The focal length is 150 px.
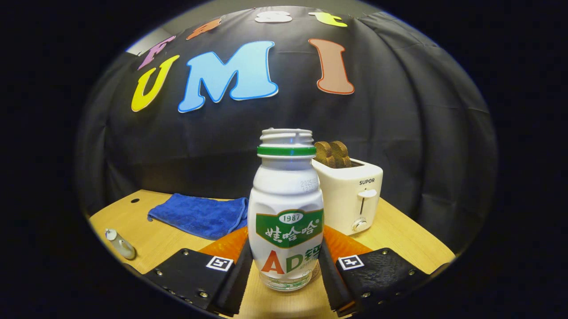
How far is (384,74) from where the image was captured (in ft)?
1.15

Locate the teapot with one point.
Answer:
(119, 243)

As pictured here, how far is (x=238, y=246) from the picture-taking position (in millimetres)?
89

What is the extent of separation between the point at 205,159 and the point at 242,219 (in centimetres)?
24.9

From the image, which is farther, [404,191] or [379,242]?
[404,191]

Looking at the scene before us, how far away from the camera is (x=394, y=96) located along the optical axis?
366 mm

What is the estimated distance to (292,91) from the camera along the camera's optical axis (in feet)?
1.27

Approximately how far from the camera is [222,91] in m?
0.36

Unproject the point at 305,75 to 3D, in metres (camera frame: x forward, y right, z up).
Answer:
(0.378, 0.067, 0.325)

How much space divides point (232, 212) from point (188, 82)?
0.52 meters

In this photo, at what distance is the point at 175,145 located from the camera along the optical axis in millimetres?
393

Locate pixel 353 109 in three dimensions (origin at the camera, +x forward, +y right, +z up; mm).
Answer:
(414, 234, 208)

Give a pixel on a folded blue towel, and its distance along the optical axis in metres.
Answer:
(199, 215), 0.305 metres

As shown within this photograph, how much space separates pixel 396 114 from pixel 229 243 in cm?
61.9

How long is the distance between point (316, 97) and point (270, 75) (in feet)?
0.56

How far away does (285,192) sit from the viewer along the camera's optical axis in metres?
0.07

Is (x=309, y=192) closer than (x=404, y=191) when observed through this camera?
Yes

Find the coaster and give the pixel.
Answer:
(316, 271)

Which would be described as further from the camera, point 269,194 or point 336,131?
point 336,131

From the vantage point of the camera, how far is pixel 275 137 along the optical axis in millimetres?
82

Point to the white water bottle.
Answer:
[286, 212]

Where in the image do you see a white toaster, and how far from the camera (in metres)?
(348, 195), 0.212 metres
